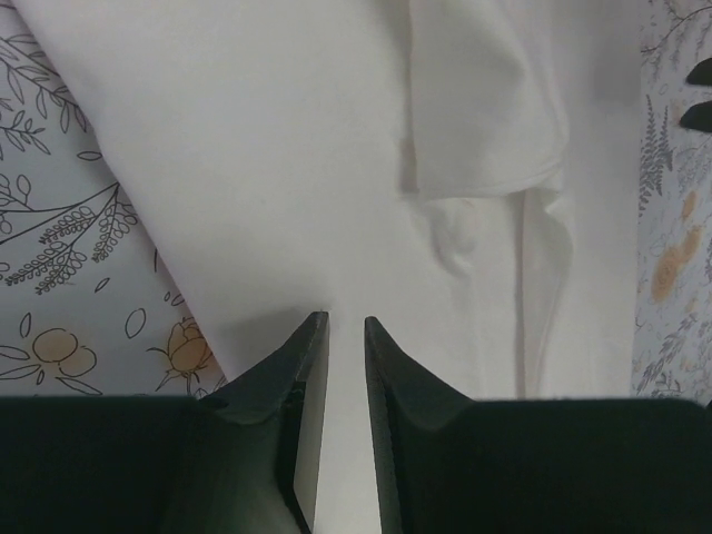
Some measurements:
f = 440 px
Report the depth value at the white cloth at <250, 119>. 13.4 centimeters
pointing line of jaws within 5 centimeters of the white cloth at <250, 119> no
